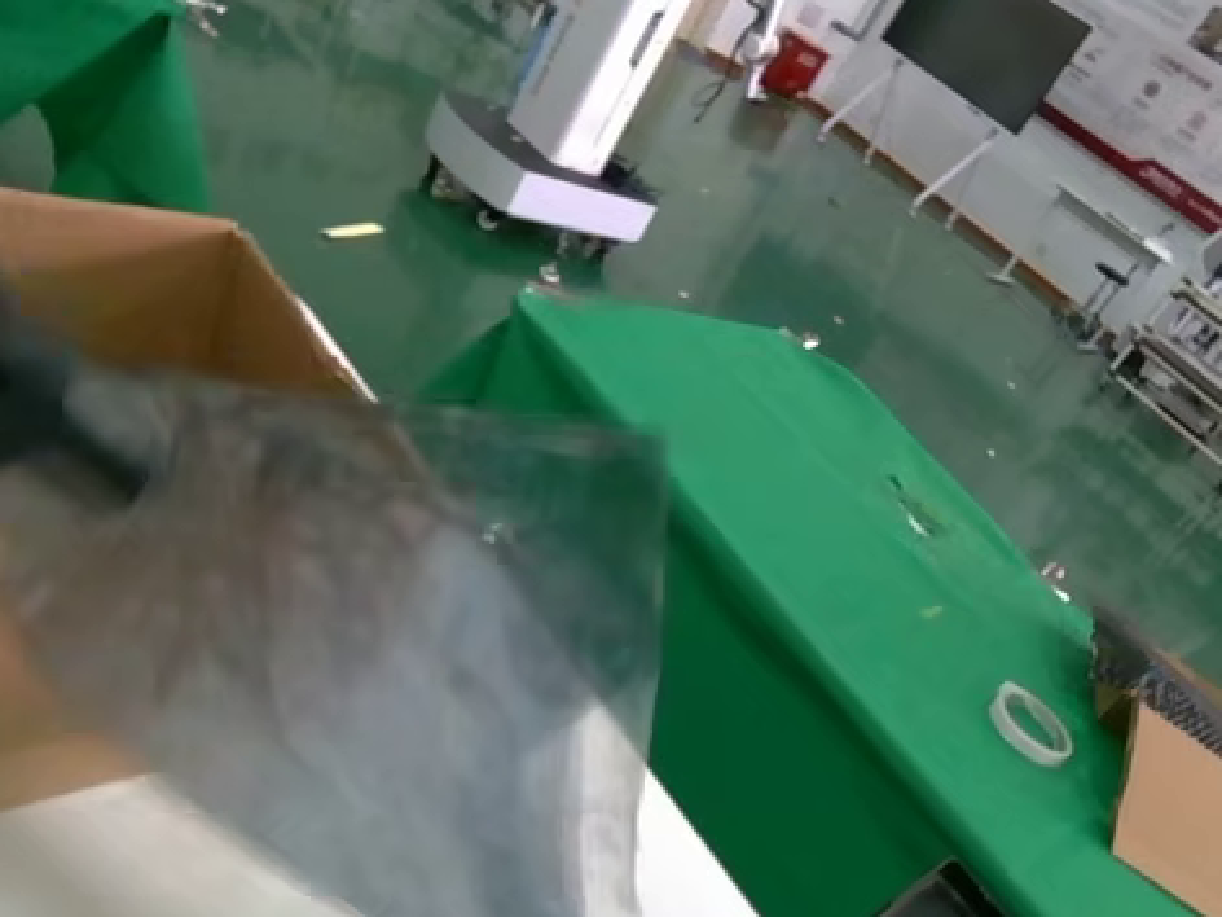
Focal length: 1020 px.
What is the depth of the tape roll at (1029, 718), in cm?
102.0
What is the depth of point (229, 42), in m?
3.165
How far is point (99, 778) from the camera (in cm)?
43.7
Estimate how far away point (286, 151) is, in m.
2.791
